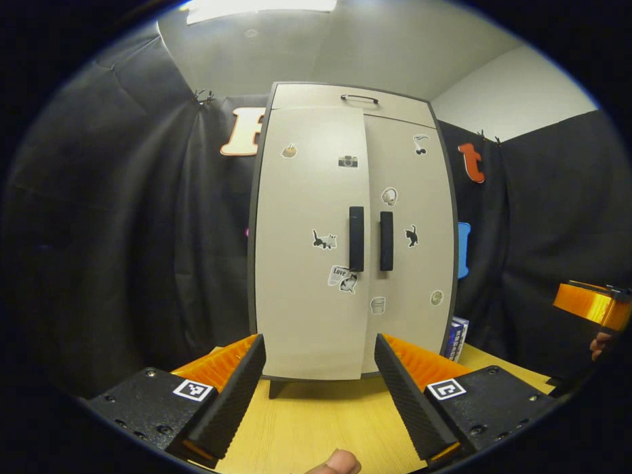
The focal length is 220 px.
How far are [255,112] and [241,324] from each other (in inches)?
41.05

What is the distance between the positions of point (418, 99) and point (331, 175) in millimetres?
500

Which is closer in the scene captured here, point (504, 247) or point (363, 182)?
point (363, 182)

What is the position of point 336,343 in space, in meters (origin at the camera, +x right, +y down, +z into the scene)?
(0.040, 0.248, 0.394)

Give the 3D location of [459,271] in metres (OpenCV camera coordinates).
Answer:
(0.572, 0.153, 0.718)

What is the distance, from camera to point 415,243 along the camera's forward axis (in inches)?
17.81

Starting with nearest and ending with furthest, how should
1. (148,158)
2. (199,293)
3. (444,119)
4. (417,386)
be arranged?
(417,386) < (148,158) < (199,293) < (444,119)

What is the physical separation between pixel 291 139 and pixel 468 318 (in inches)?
42.38

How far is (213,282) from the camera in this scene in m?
0.758

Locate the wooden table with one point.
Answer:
[321, 422]

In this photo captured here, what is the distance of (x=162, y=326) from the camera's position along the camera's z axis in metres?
0.529

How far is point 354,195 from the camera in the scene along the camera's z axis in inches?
16.49

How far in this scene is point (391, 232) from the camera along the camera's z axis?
16.13 inches

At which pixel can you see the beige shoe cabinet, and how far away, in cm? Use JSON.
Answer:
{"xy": [354, 232], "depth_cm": 39.9}

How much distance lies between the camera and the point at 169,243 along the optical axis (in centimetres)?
65.4

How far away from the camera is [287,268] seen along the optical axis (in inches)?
16.47

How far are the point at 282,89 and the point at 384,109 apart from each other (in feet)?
1.013

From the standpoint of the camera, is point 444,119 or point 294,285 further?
point 444,119

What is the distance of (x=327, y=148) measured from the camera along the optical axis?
438mm
